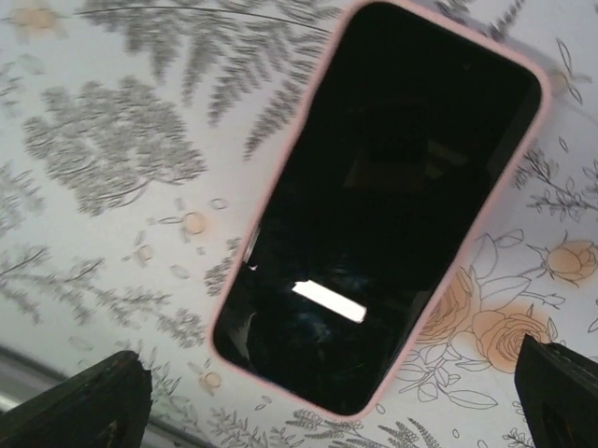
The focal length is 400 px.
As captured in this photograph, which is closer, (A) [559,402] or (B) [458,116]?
(A) [559,402]

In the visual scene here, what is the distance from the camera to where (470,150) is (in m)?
0.131

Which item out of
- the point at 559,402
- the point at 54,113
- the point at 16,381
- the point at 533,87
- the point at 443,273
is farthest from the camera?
the point at 16,381

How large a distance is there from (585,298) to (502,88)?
8.8 centimetres

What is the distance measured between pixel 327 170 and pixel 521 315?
0.096 m

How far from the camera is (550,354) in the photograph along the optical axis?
8.2cm

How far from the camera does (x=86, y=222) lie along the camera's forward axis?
177mm

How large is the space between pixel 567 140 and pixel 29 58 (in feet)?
0.675

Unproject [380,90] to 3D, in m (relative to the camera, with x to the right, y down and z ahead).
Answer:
(0.028, -0.045, 0.133)

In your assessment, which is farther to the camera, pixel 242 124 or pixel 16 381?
pixel 16 381

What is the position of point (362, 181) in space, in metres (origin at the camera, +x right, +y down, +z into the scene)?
(0.022, -0.015, 0.141)

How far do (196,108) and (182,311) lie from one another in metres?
0.086

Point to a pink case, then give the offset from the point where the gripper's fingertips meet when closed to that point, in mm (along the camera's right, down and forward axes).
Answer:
(268, 202), offset (-21, -43, 55)

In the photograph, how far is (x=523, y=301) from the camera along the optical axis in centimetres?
15.0

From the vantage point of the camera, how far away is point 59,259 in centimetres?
18.4

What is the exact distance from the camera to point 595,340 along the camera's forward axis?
0.148m

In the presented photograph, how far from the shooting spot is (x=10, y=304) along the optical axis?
195 mm

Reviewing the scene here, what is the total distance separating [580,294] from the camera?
14.5 centimetres
